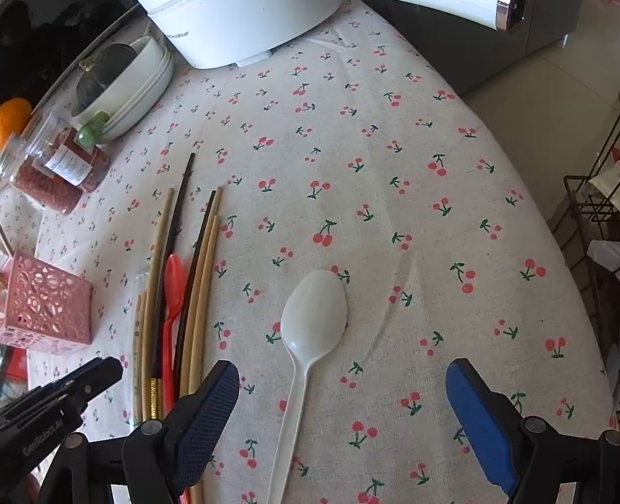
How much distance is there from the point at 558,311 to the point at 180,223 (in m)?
0.27

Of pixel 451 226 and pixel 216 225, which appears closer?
pixel 451 226

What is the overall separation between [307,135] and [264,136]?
1.56 inches

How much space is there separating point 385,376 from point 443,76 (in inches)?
21.89

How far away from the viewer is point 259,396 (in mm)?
165

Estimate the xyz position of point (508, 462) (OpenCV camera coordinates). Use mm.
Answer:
(48, 52, 51)

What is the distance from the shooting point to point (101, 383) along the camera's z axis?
0.16m

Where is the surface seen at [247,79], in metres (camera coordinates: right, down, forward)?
(-0.072, -0.187, 0.293)

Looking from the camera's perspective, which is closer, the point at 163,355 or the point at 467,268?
the point at 467,268

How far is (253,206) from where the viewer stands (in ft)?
0.72

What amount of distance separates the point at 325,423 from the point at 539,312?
0.13 meters

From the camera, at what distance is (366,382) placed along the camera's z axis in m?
0.15

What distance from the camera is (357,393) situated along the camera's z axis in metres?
0.15

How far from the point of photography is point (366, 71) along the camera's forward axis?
0.790ft

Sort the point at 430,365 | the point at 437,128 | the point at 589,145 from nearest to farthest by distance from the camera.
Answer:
the point at 430,365 < the point at 437,128 < the point at 589,145

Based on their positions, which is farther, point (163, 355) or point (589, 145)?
point (589, 145)

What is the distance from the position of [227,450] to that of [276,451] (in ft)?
0.11

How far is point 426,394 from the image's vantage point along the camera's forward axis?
0.14 meters

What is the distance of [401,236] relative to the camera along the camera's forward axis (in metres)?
0.17

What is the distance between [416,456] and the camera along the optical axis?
4.84 inches

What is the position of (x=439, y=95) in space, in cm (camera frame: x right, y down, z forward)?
(9.8, -12.8, 20.7)

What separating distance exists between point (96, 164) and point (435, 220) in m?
0.39

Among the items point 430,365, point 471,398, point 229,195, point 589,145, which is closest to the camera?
point 471,398
